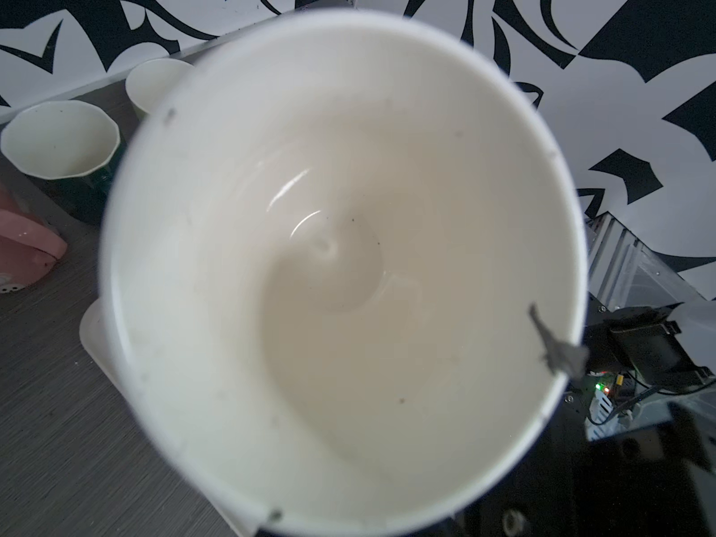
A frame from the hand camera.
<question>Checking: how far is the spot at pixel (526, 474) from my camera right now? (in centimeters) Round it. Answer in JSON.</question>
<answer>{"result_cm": 10}</answer>
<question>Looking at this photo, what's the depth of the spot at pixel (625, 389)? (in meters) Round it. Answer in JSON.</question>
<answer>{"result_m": 0.43}</answer>
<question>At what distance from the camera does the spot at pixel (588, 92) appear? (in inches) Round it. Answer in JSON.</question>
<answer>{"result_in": 21}</answer>
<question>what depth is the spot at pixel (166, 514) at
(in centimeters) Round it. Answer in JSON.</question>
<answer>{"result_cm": 28}</answer>
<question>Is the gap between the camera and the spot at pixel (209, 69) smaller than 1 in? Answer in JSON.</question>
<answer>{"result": false}</answer>
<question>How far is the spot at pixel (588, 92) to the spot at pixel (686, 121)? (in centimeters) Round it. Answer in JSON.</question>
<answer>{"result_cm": 14}</answer>
